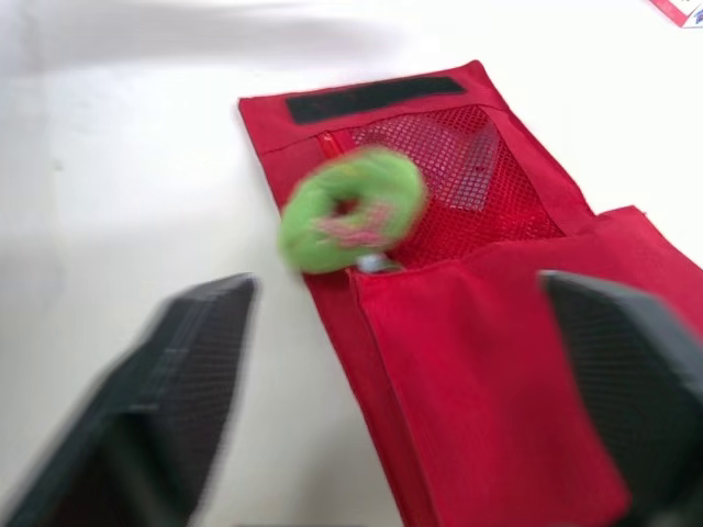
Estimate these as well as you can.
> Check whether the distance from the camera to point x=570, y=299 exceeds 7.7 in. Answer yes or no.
no
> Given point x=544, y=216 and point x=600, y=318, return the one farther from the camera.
point x=544, y=216
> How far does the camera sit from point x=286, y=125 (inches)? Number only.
10
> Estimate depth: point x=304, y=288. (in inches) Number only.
8
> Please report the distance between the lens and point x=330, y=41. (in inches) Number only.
12
